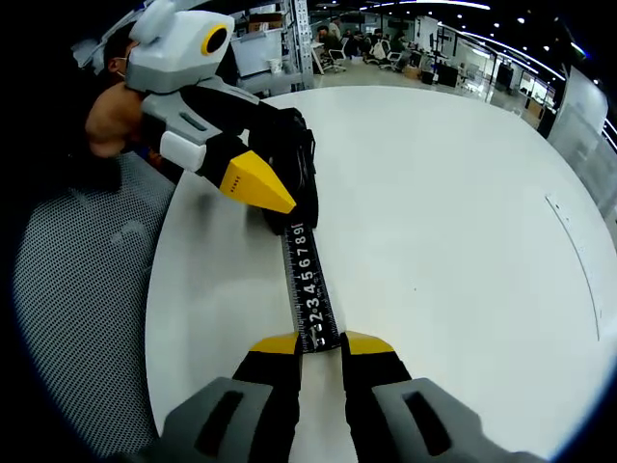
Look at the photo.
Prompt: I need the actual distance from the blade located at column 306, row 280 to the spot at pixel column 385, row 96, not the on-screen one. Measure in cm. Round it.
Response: 44 centimetres.

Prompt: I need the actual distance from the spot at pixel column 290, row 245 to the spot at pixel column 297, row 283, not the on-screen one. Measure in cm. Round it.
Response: 3 centimetres.

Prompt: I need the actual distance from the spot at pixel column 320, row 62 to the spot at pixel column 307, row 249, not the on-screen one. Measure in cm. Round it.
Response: 480 centimetres.

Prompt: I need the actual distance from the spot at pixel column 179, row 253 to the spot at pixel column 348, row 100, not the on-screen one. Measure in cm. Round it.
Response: 39 centimetres.

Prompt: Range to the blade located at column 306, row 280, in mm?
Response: 131 millimetres.

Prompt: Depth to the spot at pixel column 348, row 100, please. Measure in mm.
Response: 344 millimetres.

